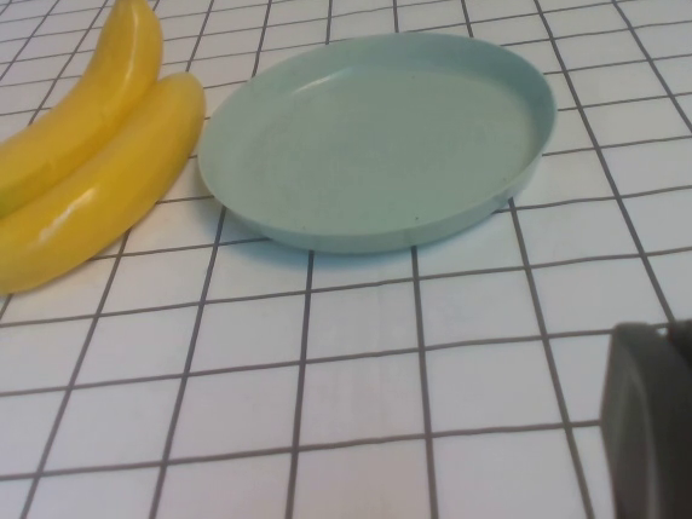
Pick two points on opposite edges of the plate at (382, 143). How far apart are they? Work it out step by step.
Real span ≈ 18.4 cm
Edges: (202, 173), (554, 114)
Span in pixels = sqrt((554 - 202)^2 + (173 - 114)^2) = 357 px
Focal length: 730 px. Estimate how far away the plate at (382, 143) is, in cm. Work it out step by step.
Depth = focal length * real span / span in pixels = 730 * 18.4 / 357 = 37.6 cm
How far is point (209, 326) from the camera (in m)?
0.316
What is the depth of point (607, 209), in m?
0.341
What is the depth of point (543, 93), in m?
0.392
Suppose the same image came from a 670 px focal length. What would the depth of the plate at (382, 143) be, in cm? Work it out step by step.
Depth = focal length * real span / span in pixels = 670 * 18.4 / 357 = 34.5 cm
